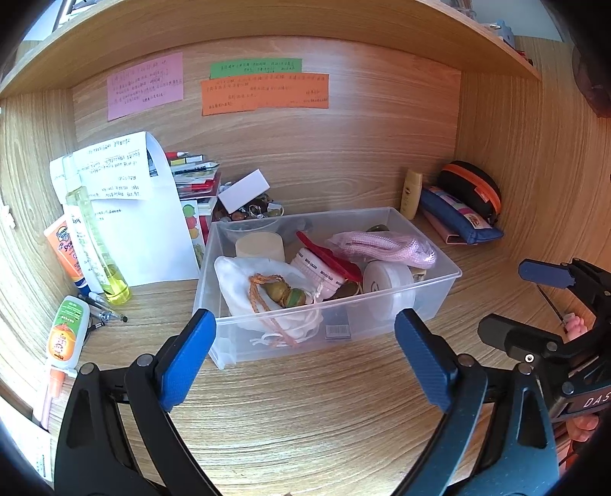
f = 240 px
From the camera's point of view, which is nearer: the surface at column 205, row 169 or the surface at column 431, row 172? The surface at column 205, row 169.
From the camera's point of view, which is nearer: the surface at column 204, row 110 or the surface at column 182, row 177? The surface at column 182, row 177.
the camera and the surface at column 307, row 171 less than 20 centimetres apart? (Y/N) N.
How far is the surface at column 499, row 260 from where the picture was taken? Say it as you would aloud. Thirty-three centimetres.
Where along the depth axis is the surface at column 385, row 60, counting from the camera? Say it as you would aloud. Thirty-one centimetres.
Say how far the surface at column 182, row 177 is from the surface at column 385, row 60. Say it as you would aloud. Thirty-nine centimetres.
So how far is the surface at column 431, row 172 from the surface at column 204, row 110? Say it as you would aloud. Forty-eight centimetres.
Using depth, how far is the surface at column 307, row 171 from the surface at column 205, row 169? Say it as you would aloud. Eighteen centimetres.
